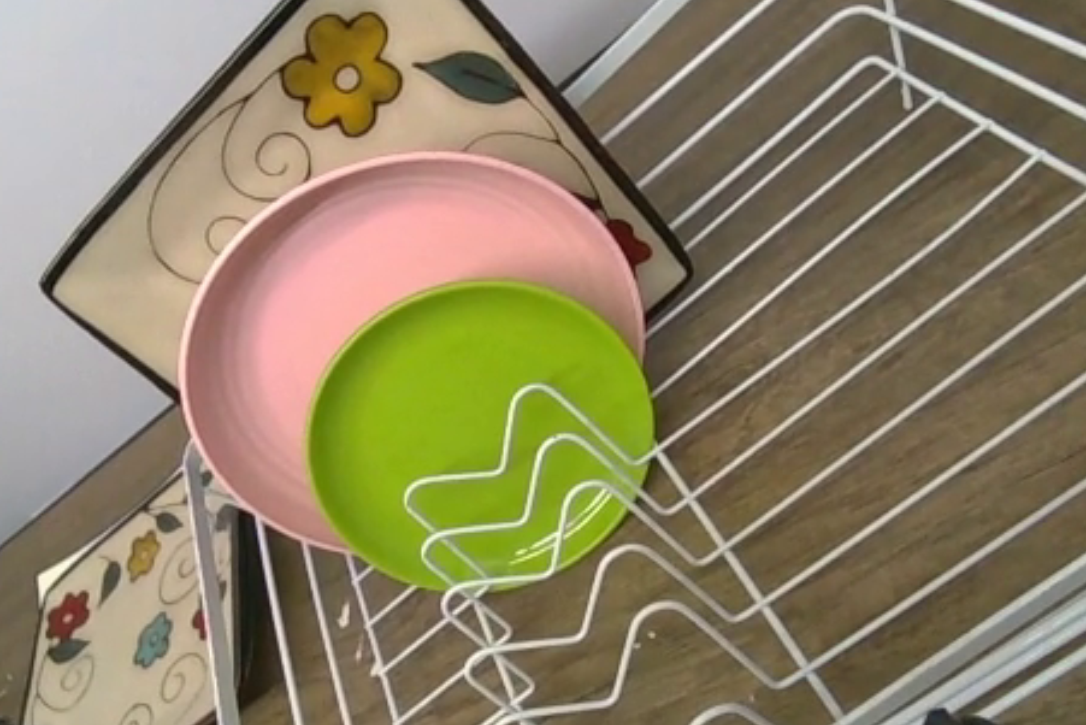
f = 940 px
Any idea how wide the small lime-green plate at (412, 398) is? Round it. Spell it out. Fifteen centimetres
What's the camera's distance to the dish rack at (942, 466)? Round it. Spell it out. Thirty-six centimetres
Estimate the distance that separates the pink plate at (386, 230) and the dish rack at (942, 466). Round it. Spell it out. Twenty-four centimetres
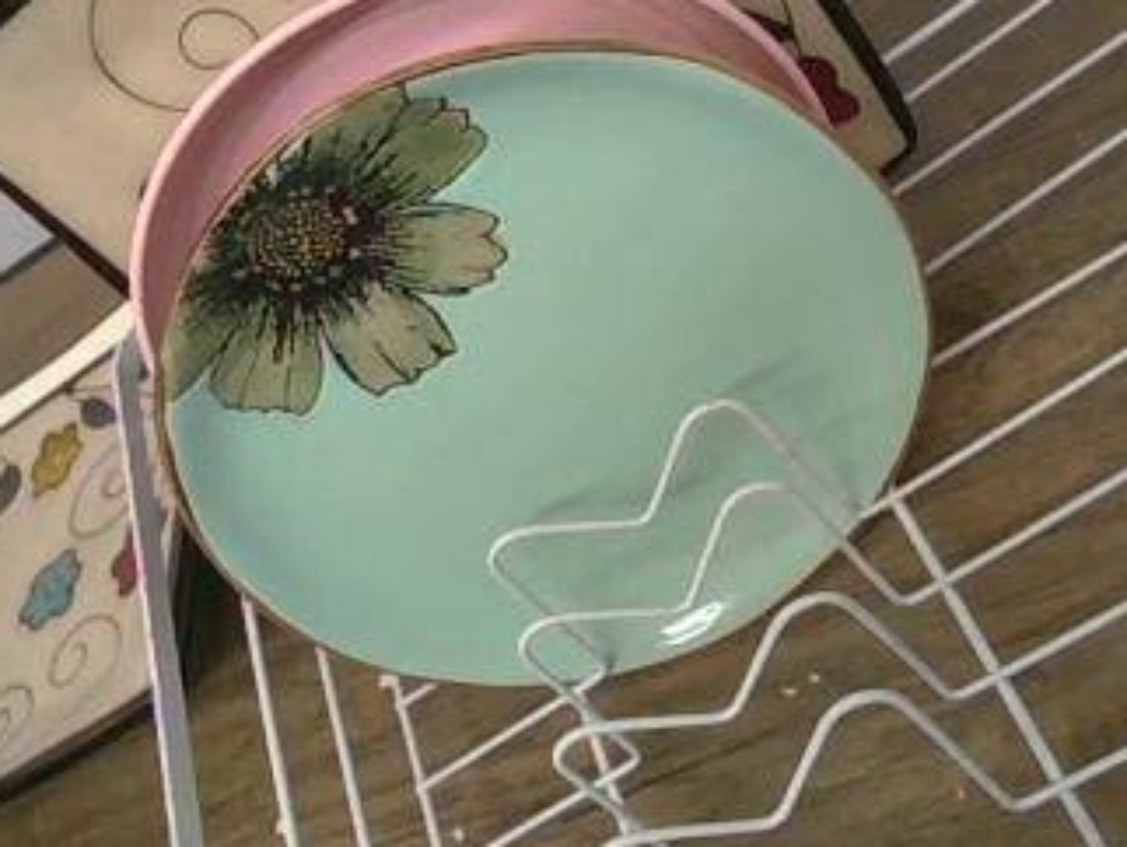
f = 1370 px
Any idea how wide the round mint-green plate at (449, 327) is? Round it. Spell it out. Twenty centimetres
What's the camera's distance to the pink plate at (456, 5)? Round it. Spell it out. Thirty-two centimetres
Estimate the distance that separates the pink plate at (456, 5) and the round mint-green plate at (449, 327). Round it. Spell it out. Eight centimetres
